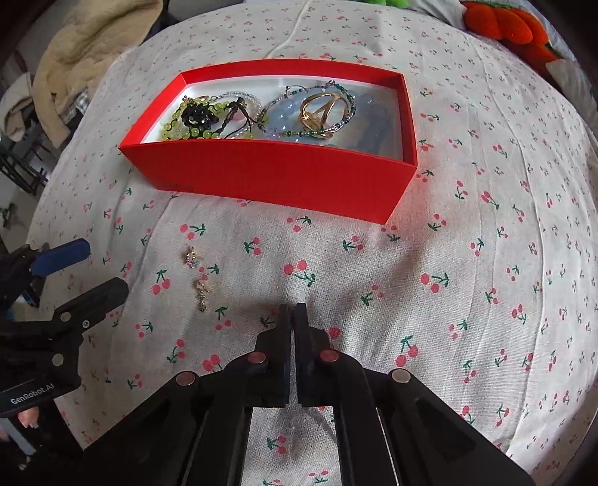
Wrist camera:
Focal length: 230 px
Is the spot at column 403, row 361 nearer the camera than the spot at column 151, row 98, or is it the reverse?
the spot at column 403, row 361
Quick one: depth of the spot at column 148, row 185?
17 centimeters
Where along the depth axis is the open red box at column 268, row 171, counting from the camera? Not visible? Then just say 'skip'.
11 centimeters
